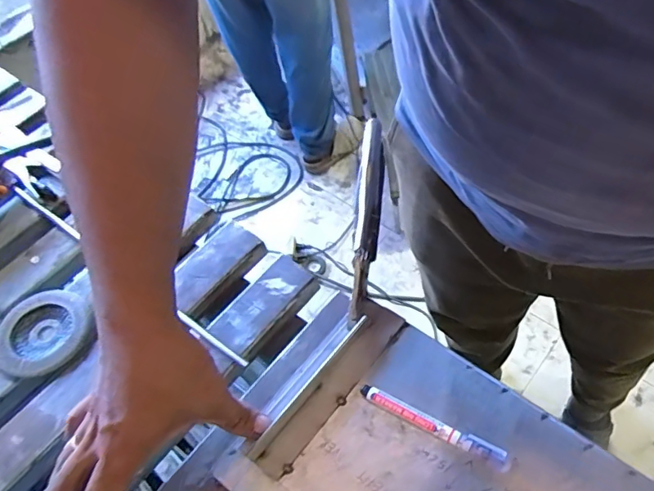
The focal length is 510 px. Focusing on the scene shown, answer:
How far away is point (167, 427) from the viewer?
0.38 m

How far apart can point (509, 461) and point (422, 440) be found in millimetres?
71

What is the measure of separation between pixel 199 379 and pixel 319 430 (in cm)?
10.7

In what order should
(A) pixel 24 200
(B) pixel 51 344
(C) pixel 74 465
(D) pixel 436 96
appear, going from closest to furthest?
(D) pixel 436 96, (C) pixel 74 465, (B) pixel 51 344, (A) pixel 24 200

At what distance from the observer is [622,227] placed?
1.031 ft

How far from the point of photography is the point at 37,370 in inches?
19.78

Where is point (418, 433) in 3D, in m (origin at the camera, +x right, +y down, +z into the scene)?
(0.077, 0.155, 0.399)

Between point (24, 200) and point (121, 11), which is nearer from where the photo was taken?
point (121, 11)

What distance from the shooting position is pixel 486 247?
0.54m

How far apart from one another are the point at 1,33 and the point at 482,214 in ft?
5.64

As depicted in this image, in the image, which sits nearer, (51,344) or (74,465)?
(74,465)

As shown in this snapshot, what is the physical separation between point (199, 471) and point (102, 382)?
11.0 cm

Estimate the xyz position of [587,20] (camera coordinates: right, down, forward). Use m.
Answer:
(0.136, -0.116, 0.257)

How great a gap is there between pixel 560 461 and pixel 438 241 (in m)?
0.31

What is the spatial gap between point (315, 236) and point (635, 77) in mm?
1364

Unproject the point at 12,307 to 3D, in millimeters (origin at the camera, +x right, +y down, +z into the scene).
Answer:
(-295, 63, 539)

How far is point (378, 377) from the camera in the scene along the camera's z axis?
435 mm

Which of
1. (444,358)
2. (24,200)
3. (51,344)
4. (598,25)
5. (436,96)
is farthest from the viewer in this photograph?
(24,200)

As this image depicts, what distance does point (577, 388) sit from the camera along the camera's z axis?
103.0 cm

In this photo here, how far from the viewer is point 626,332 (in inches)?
25.63

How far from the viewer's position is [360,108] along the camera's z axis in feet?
5.95

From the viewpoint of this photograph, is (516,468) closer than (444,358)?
Yes

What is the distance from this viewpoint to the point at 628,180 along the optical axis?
28.2 centimetres
